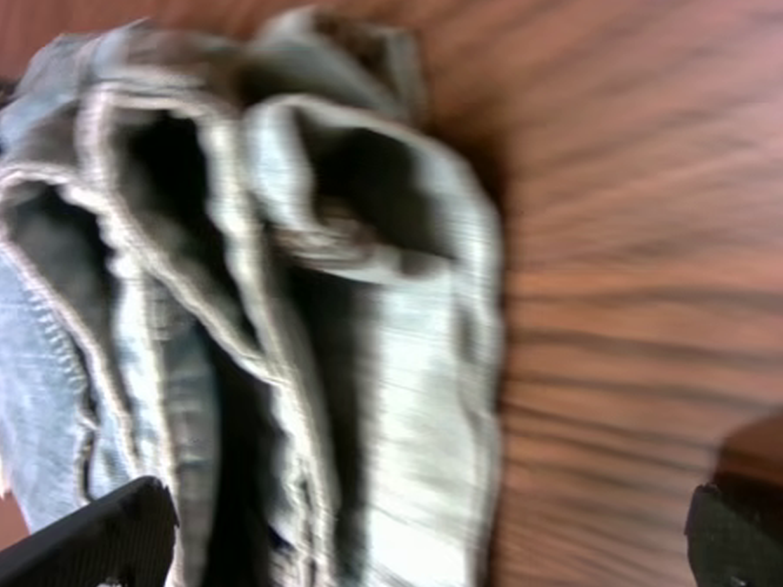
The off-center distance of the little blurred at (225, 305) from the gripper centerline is 4.5 centimetres left.
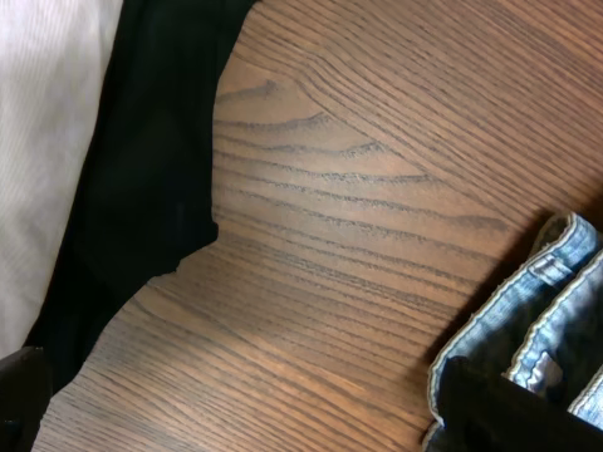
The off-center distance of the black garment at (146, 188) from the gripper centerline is 4.6 centimetres left.
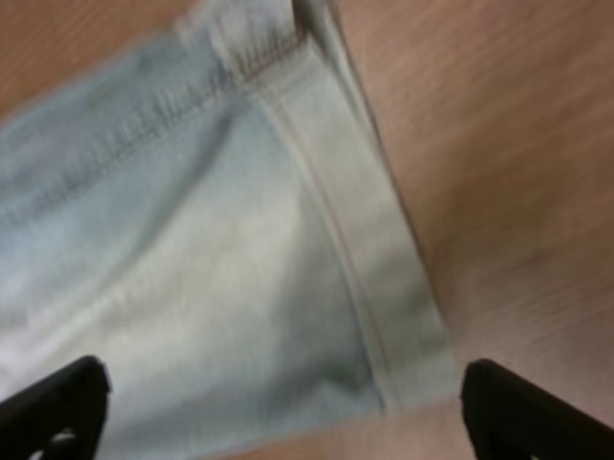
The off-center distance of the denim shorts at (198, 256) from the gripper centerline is 4.7 centimetres left.
